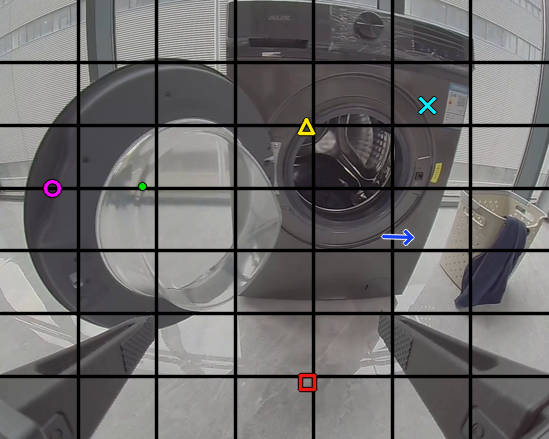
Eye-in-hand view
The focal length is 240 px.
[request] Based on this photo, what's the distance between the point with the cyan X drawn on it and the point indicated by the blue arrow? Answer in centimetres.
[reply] 37.5
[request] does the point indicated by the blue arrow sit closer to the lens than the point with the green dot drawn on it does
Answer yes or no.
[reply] no
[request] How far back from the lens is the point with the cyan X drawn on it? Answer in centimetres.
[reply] 46.9
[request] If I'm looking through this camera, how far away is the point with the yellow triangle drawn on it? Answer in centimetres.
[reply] 50.4
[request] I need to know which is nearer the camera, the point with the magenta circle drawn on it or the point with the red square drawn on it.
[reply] point with the magenta circle drawn on it
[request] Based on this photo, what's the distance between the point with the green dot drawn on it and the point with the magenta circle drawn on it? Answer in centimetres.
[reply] 10.5
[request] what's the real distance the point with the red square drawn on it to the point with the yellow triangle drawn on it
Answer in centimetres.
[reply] 63.8
